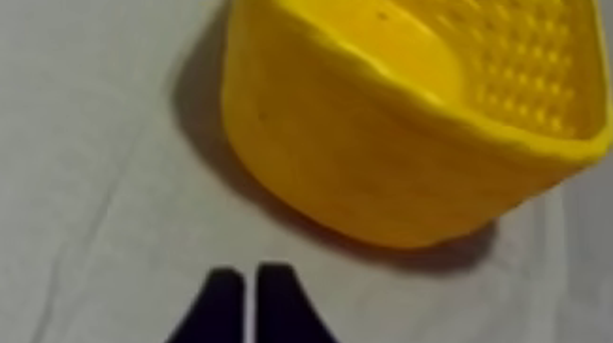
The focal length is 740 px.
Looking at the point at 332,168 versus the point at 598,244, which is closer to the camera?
the point at 332,168

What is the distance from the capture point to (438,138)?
264mm

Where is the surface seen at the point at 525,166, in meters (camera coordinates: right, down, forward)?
(0.084, -0.001, 0.274)

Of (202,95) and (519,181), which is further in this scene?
(202,95)

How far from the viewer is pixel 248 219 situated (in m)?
0.322

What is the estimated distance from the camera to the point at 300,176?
30.6cm

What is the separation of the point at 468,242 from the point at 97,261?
0.608 ft

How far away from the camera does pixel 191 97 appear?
351 mm

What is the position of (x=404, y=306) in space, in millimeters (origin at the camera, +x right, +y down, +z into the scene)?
(44, 61, 327)

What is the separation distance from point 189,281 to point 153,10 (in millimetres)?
161

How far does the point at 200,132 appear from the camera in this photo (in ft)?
1.118

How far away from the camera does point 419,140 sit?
267 millimetres

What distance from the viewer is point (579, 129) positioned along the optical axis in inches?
12.35

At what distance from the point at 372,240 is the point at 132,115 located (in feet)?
0.403

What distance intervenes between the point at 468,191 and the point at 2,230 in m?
0.186

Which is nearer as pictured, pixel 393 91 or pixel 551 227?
pixel 393 91

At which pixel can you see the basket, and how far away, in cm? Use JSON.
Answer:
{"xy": [417, 48], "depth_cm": 43.5}

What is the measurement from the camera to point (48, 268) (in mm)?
271
